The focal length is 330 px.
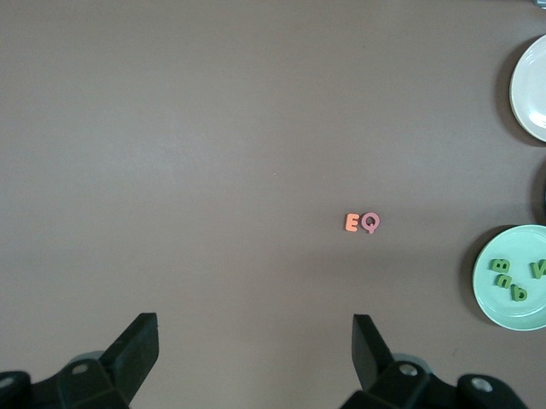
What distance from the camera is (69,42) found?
0.581 metres

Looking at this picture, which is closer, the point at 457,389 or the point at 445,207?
the point at 457,389

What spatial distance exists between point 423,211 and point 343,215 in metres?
0.150

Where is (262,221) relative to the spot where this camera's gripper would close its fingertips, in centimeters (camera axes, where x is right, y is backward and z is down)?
(-1.4, -44.7, -3.8)

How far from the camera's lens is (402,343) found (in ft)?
2.079

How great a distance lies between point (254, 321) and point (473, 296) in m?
0.420

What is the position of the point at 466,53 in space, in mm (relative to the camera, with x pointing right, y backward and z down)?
(344, -591, -280)

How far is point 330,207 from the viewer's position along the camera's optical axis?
2.002 feet

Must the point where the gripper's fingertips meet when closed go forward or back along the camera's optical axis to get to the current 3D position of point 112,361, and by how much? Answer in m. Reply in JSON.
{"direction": "back", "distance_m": 0.050}

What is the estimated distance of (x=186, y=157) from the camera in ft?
1.968

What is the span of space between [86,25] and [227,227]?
1.431ft

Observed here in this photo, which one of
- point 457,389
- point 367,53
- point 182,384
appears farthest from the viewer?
point 182,384

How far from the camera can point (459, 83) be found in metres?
0.595

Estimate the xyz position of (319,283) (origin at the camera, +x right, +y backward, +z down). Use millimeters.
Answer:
(82, -622, 141)

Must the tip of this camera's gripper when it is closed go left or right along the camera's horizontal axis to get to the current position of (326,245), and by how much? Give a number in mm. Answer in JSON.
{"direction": "right", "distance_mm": 104}

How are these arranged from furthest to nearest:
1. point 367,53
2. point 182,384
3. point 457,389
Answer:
point 182,384
point 367,53
point 457,389

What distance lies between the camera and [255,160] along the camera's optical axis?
602 mm

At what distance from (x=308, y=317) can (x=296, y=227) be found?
0.173 m

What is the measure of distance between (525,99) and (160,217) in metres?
0.695

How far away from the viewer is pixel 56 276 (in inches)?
24.20

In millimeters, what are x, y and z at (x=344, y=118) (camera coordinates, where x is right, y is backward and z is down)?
(124, -598, -162)

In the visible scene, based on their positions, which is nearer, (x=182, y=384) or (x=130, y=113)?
(x=130, y=113)

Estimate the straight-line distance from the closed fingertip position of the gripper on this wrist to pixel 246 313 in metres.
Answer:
0.483

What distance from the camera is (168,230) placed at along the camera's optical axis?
61.0 cm

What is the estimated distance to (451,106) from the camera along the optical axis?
59.8 centimetres

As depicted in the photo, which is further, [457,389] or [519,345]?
[519,345]

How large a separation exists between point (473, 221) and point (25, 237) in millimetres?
837
